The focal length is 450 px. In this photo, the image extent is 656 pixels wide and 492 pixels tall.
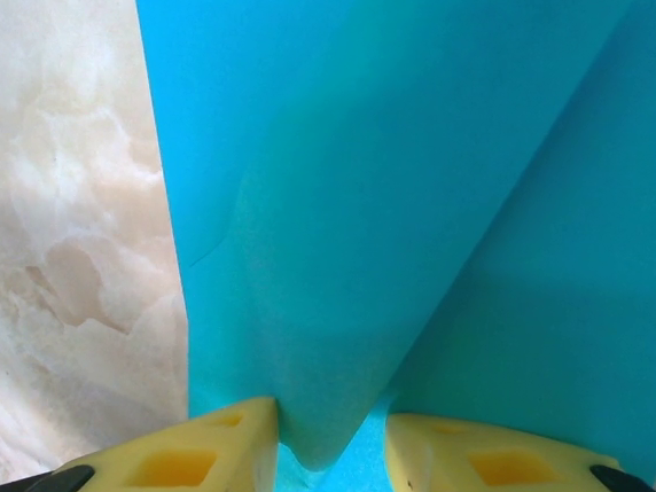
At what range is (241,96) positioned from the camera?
0.075m

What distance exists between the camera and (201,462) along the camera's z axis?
0.071m

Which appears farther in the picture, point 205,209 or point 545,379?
point 205,209

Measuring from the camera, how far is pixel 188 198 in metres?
0.092

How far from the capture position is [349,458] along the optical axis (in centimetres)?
9.6

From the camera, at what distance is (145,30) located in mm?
80

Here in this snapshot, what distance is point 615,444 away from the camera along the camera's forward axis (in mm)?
66

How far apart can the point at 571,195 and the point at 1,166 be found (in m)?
0.139

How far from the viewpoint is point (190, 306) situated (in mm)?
105

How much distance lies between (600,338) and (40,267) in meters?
0.145

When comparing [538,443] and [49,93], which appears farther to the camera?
[49,93]

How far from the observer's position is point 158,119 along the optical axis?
87 millimetres

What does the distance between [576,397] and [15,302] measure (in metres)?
0.169

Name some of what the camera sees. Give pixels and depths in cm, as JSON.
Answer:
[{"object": "paper", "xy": [376, 140], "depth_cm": 6.5}]

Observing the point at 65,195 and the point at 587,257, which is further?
the point at 65,195

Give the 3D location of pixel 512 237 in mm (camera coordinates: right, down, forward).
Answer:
(26, -1, 64)

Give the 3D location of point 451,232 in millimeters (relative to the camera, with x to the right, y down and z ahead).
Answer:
(19, -2, 67)

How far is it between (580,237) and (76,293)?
129mm
